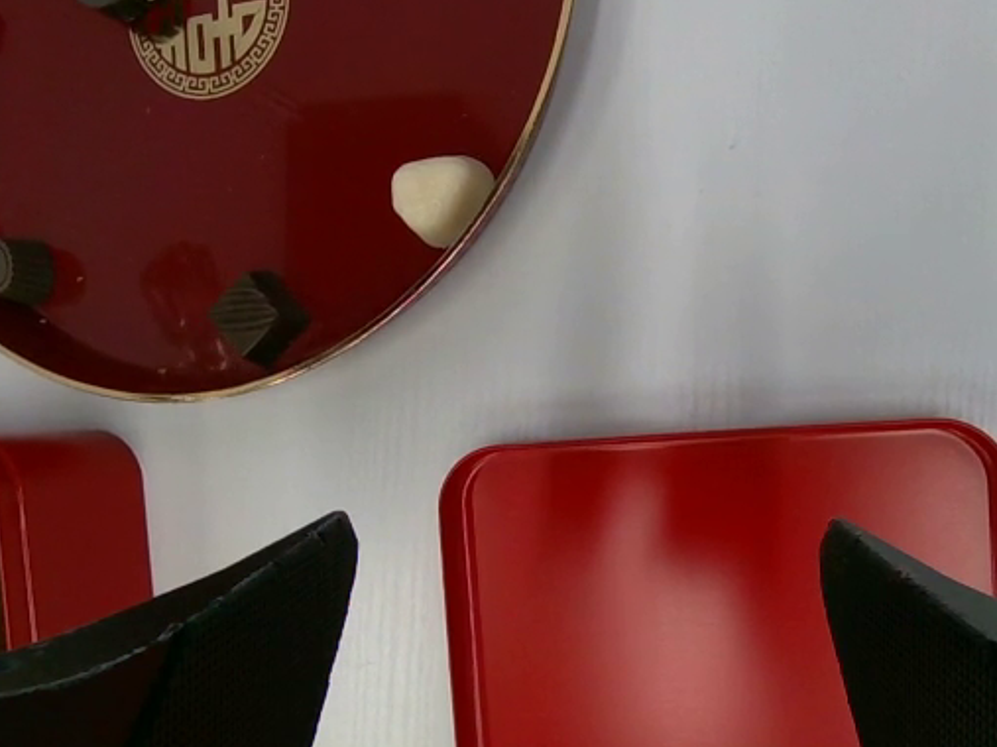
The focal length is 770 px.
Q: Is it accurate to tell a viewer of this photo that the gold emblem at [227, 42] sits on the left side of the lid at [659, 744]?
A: Yes.
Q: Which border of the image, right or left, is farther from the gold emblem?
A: Right.
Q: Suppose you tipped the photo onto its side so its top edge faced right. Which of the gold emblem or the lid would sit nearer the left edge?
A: The lid.
